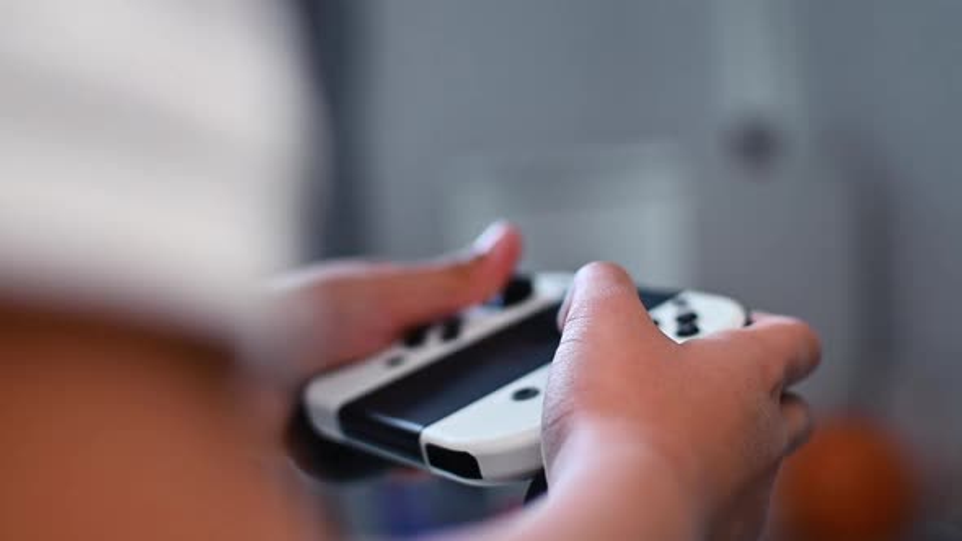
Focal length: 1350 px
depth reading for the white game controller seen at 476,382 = 31 cm
